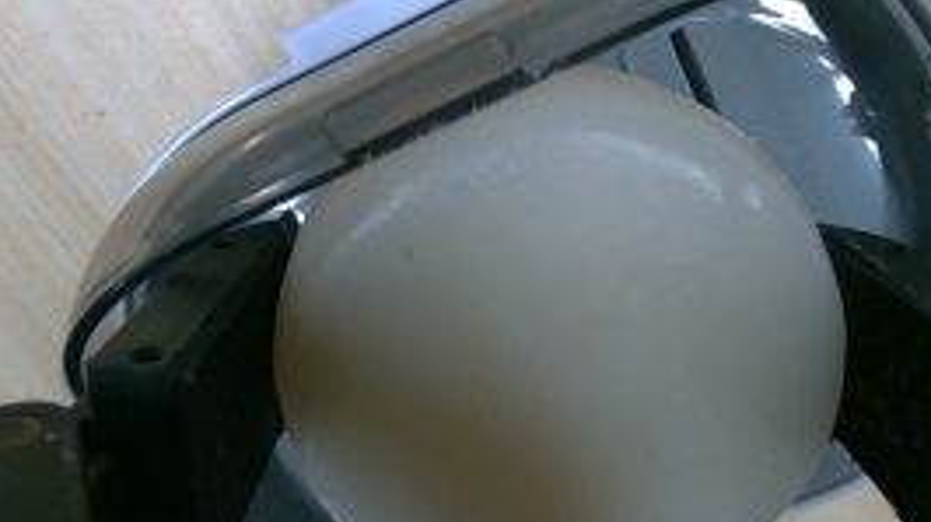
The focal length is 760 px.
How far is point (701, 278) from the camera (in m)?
0.078
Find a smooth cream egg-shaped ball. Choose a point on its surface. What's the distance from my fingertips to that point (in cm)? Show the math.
Where the fingertips would meet: at (541, 282), depth ≈ 11.2 cm
Smooth cream egg-shaped ball: at (561, 331), depth ≈ 7.8 cm
Forward = object depth − fingertip depth = 7.8 − 11.2 = -3.4 cm
Right of the fingertips ≈ -0.1 cm
Down from the fingertips ≈ 0.3 cm
Straight-line distance = √(forward² + right² + down²) = √((-3.4)² + (-0.1)² + 0.3²) = 3.4 cm
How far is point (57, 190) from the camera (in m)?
0.146
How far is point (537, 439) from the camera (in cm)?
8.2
